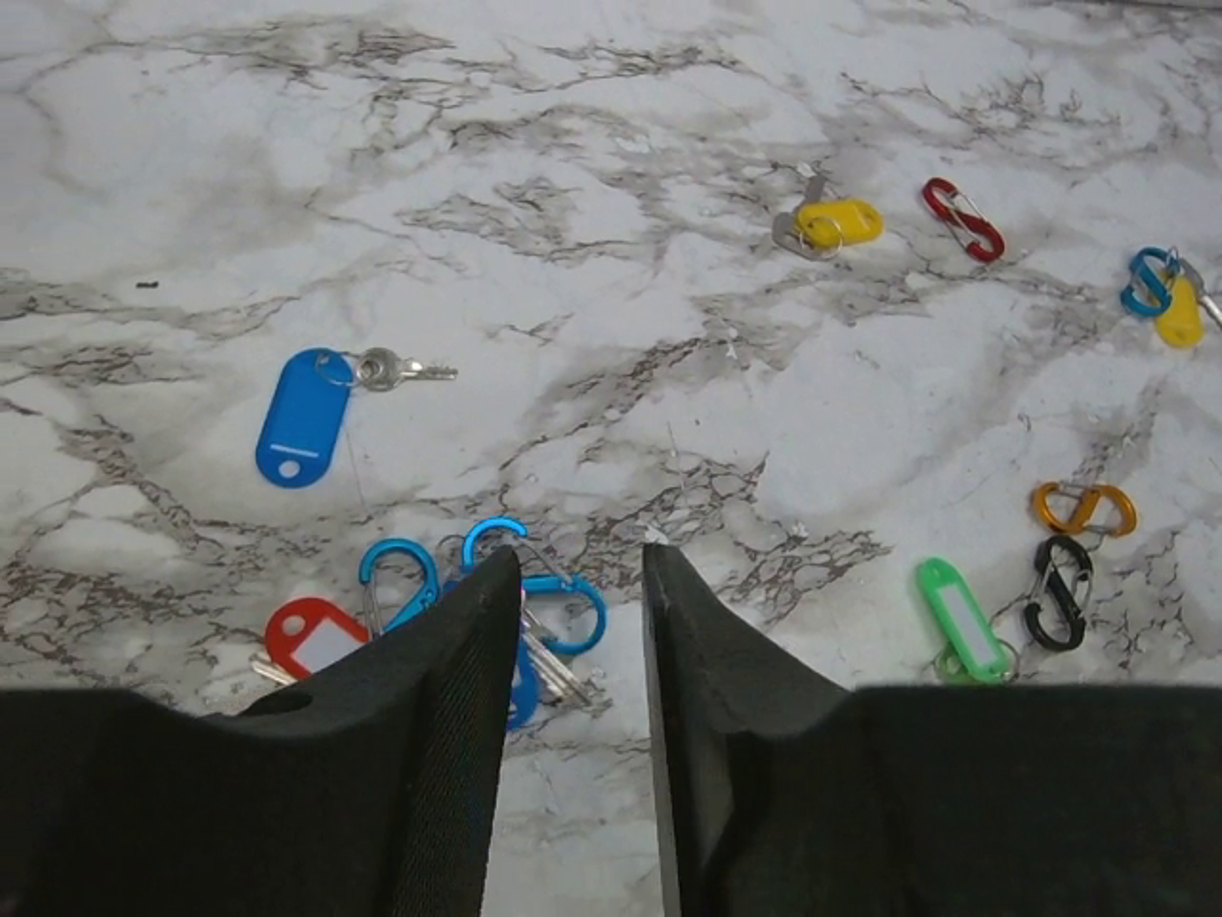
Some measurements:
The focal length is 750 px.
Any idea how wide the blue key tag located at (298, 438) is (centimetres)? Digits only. 2.2
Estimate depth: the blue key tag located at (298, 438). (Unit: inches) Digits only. 9.2
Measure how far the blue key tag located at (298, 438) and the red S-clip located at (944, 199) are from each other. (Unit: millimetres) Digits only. 323
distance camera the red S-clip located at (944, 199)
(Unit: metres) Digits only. 0.372
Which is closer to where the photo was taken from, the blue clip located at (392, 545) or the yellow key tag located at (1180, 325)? blue clip
